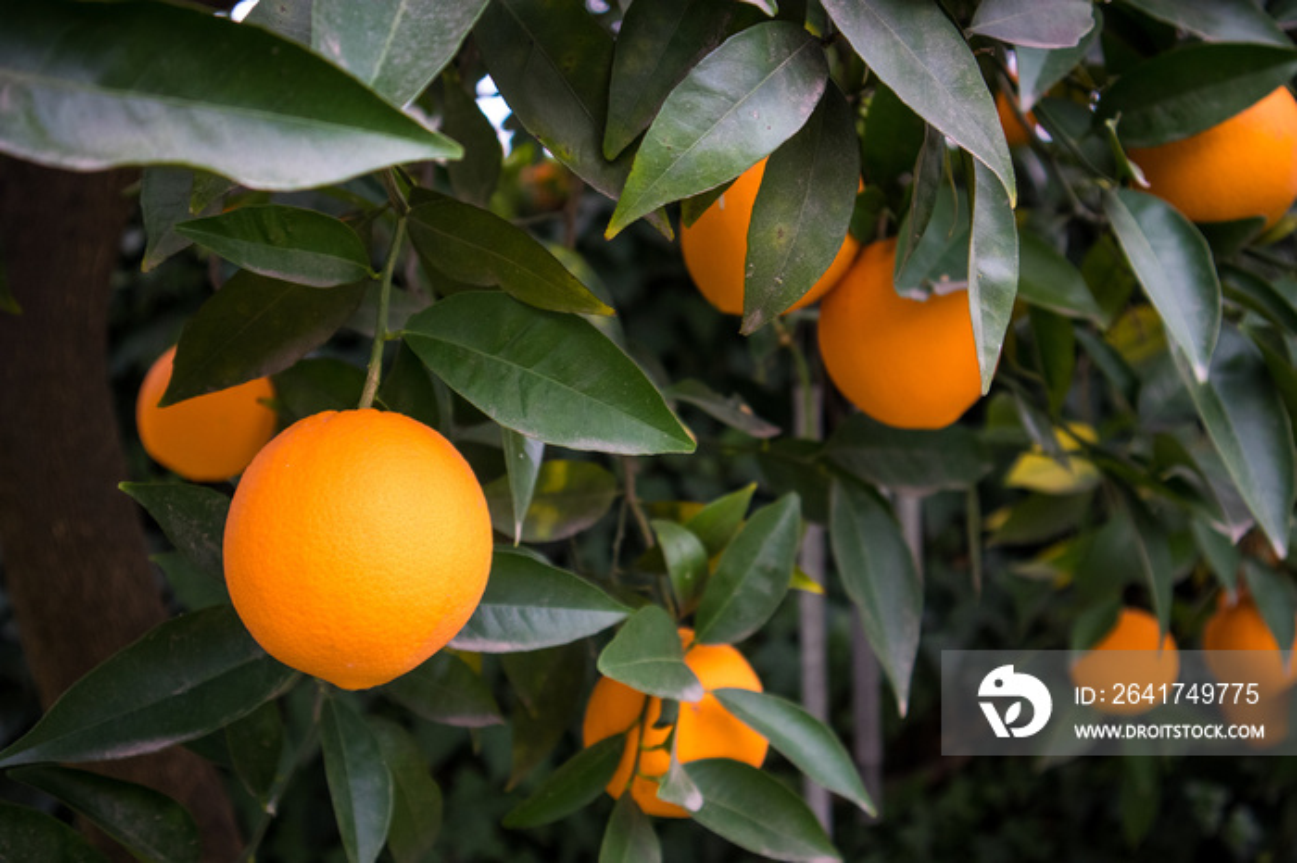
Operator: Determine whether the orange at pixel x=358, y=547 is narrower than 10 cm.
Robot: Yes.
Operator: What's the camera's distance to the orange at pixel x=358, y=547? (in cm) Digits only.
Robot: 44.6
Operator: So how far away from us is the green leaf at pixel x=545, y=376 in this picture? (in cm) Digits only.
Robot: 47.6
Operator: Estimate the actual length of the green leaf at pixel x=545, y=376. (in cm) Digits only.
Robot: 9.0
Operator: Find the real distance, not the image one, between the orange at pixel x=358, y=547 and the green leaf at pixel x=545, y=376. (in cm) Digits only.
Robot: 7.5
